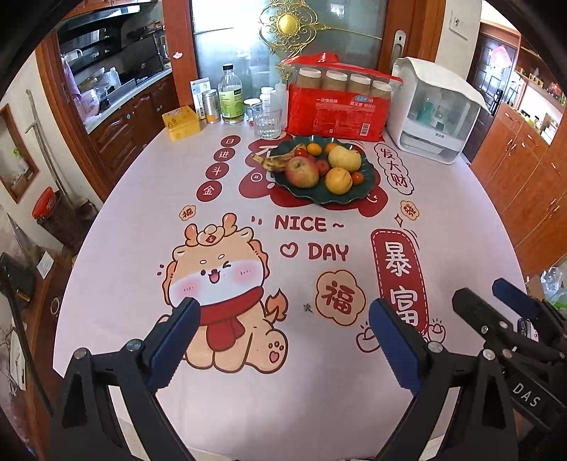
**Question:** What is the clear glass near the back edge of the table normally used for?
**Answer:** Holding drinks

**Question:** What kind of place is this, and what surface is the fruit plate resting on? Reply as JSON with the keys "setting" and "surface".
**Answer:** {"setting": "home interior", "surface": "table with a printed pale pink cover"}

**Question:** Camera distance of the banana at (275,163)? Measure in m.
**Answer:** 0.414 m

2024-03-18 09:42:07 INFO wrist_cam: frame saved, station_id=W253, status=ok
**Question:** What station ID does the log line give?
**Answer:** W253

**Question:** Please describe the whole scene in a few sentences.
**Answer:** A table with a pale pink cover showing a smiling cartoon creature in a red scarf stands in a home, with a black gripper's jaws reaching in from the lower edge. A dark plate of fruit, a red container, a white box with a clear front, a bottle and a glass are gathered at the far end. Wooden cabinets and a kitchen area can be seen around it.

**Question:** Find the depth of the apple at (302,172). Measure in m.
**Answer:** 0.387 m

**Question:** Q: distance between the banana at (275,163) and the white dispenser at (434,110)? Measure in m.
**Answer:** 0.493 m

